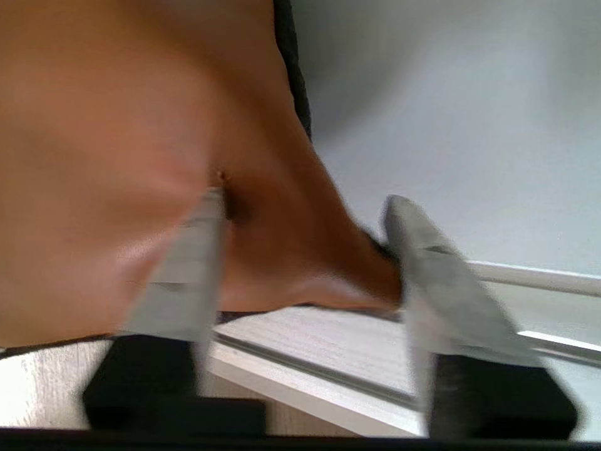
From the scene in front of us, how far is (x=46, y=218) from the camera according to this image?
0.439ft

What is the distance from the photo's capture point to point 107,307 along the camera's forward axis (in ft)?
0.449

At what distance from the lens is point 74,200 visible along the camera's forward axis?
0.125 meters

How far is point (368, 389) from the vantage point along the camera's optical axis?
0.211 meters

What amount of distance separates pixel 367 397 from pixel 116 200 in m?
0.162

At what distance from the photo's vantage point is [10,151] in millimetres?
124

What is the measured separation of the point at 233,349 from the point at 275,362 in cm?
3.1

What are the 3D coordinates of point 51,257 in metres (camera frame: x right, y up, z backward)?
(-0.090, -0.012, -0.138)

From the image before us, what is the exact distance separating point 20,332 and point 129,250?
0.085m

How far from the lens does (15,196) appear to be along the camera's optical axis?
0.441 ft

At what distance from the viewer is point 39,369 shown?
21.55 inches

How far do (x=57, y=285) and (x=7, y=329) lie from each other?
47 millimetres

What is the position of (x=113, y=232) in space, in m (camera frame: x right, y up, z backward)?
(-0.059, -0.002, -0.123)

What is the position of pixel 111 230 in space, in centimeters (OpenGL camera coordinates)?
(-6.0, -0.2, -12.4)

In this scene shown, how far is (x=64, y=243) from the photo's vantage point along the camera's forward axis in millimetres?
134

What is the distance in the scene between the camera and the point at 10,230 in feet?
0.460

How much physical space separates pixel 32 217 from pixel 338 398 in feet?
0.572
